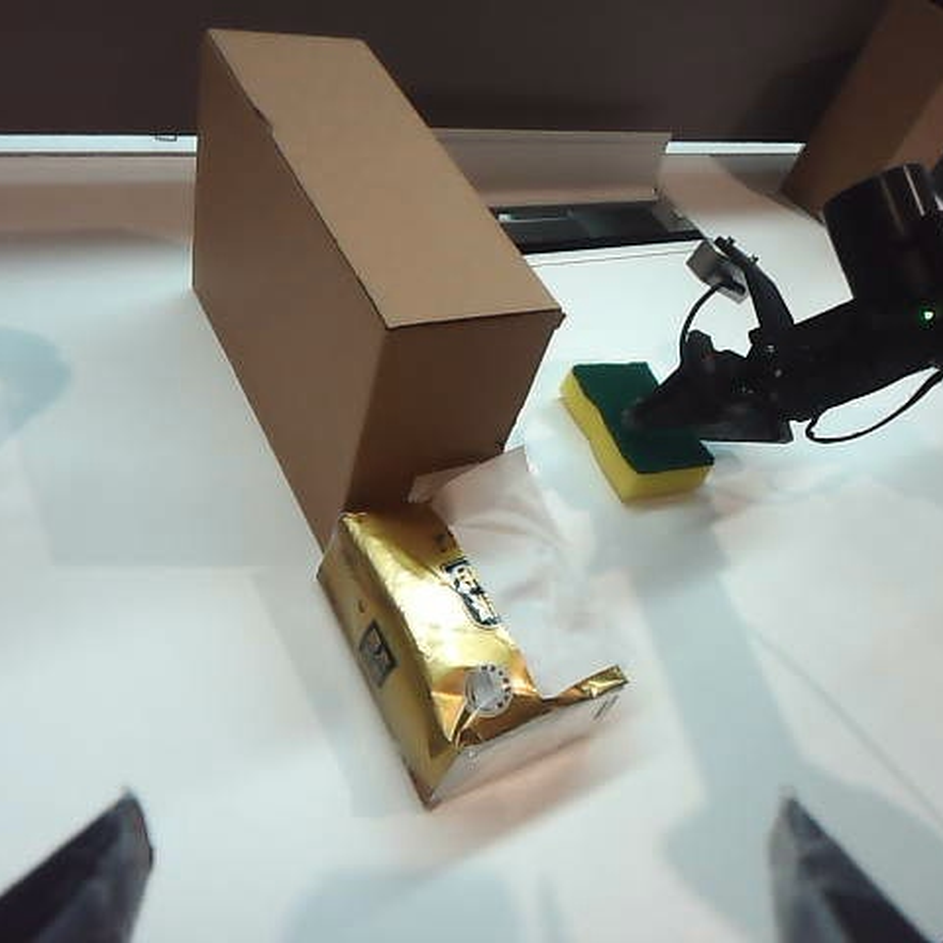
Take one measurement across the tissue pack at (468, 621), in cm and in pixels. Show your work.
Actual size ≈ 13.6 cm
Edges: (414, 505), (531, 756)
Size in pixels = √((531 - 414)² + (756 - 505)²) = 277 px
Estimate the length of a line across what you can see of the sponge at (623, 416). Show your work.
Actual size ≈ 11.3 cm
Edges: (585, 364), (677, 491)
Size in pixels = √((677 - 585)² + (491 - 364)²) = 157 px
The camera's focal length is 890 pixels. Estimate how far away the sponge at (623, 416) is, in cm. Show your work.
Distance from the camera = focal length · actual size / size in pixels = 890 · 11.3 / 157 = 64.1 cm
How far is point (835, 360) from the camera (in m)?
0.547
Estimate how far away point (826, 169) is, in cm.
100.0
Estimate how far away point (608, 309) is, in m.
0.753
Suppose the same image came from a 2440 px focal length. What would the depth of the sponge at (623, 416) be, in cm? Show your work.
Distance from the camera = focal length · actual size / size in pixels = 2440 · 11.3 / 157 = 175.6 cm
